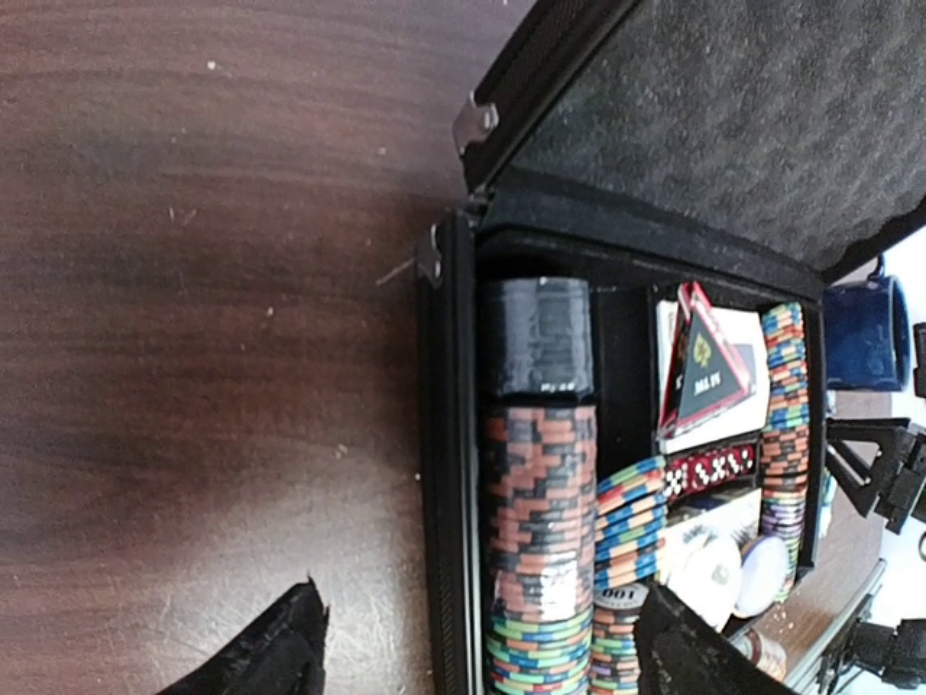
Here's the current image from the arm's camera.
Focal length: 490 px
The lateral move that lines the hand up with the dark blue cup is 27.0 cm to the right.
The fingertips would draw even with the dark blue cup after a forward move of 19.3 cm.
